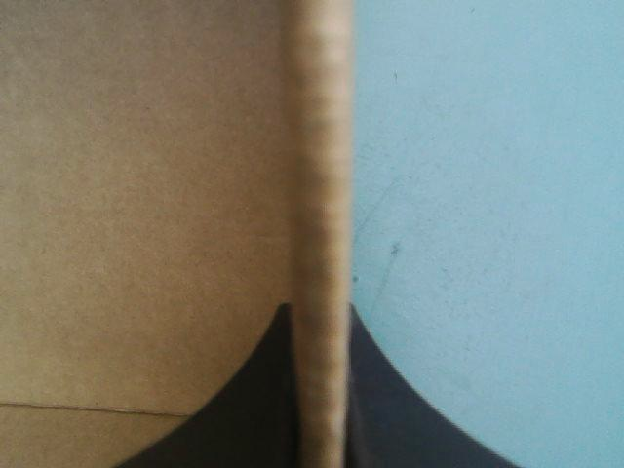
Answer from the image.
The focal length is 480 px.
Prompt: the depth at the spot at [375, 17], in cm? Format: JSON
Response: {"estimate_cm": 40.9}

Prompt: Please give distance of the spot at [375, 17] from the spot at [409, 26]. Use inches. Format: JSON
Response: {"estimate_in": 1.2}

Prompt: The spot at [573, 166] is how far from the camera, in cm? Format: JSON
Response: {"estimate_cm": 37.3}

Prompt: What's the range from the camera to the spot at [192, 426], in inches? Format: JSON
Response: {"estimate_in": 2.7}

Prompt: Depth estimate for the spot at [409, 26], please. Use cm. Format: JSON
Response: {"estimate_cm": 40.5}

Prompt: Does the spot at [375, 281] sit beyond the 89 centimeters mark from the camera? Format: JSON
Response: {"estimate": false}

